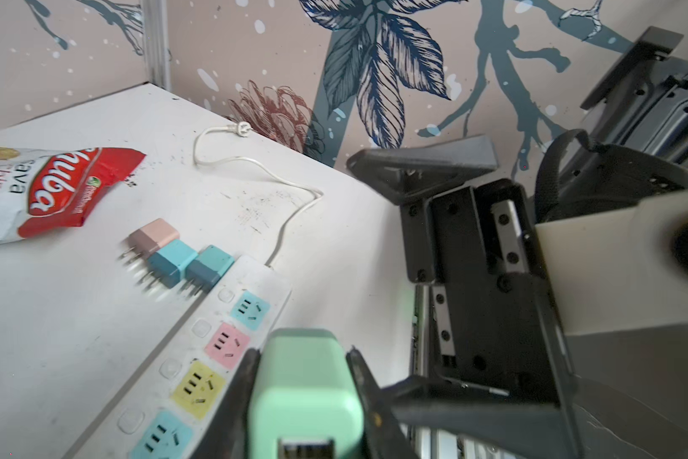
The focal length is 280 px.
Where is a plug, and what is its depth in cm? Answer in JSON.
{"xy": [206, 270], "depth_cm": 34.3}
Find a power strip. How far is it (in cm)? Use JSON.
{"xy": [156, 424], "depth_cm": 22.8}
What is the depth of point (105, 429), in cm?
21.8
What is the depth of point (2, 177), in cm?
32.5
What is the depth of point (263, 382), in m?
0.068
